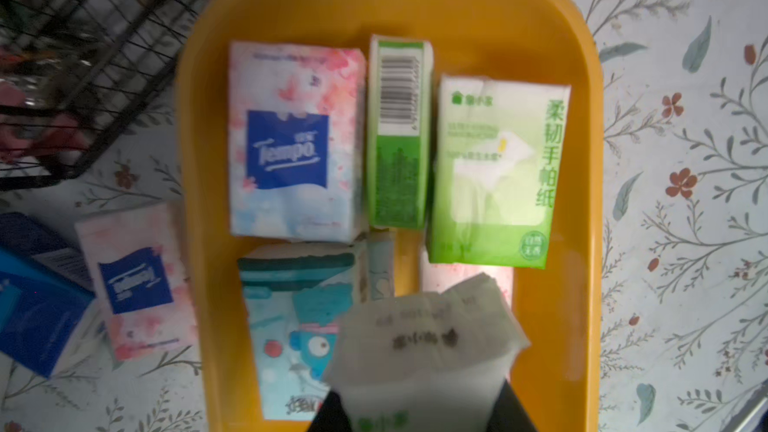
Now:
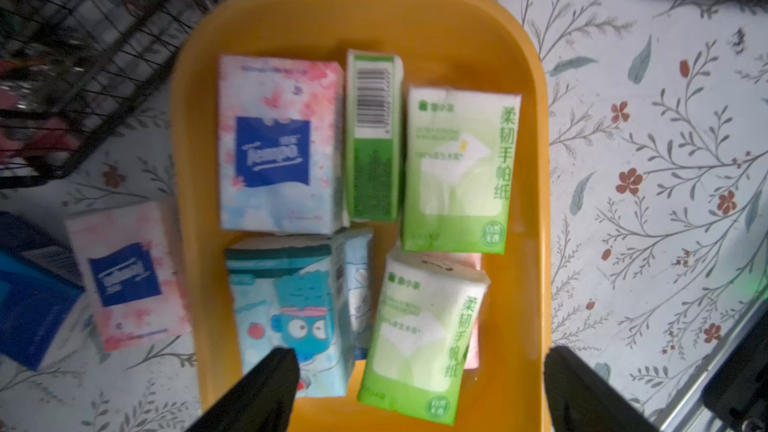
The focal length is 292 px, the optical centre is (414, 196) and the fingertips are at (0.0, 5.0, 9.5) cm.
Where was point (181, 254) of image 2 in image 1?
[189, 258]
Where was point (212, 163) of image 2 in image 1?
[221, 162]
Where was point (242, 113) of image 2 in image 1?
[254, 106]
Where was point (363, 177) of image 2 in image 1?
[387, 179]
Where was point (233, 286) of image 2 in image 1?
[248, 299]
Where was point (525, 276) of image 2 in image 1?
[565, 290]
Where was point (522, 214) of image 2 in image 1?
[565, 222]
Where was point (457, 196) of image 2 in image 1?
[493, 202]
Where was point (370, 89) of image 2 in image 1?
[396, 79]
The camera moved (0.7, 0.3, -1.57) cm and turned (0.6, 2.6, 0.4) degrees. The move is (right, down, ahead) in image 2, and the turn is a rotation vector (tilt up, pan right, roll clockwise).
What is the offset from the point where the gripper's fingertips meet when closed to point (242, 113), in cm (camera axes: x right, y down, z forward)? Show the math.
Match in image 1: (254, 106)
Lens distortion: small
With the camera's turn undone = (254, 106) rotated by (-0.6, -2.6, -0.4) degrees = (236, 108)
Parallax in x = 236 - 242 = -6 px, too small to triangulate
Depth ≈ 12.6 cm
Right of the camera ≈ -7.4 cm
Down from the camera ≈ -3.4 cm
From the fingertips = (right, down, depth) - fingertips = (-7.4, -3.4, 12.6) - (0.0, 5.0, 9.5) = (-7.4, -8.4, 3.1) cm
If I closed now, would that point be between the fingertips? no
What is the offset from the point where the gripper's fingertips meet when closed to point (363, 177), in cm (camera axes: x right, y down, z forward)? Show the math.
Match in image 1: (387, 179)
Lens distortion: small
With the camera's turn undone = (387, 179) rotated by (-0.6, -2.6, -0.4) degrees = (373, 182)
Parallax in x = 373 - 363 = 10 px
Pixels from centre = 373 - 414 = -41 px
Depth = (focal length · move right - pixels from centre · move ahead) / parallax = (292 · 0.7 - (-41) · (-1.57)) / 10 = (204.4 - 64.37) / 10 = 140.03 / 10 = 14.0 cm
Right of the camera = (x - centre x) · depth / focal length = (363 - 414) · 14.0 / 292 = -2.4 cm
Down from the camera = (y - centre y) · depth / focal length = (177 - 196) · 14.0 / 292 = -0.9 cm
From the fingertips = (right, down, depth) - fingertips = (-2.4, -0.9, 14.0) - (0.0, 5.0, 9.5) = (-2.4, -5.9, 4.5) cm
If I closed now, would that point be between the fingertips? no
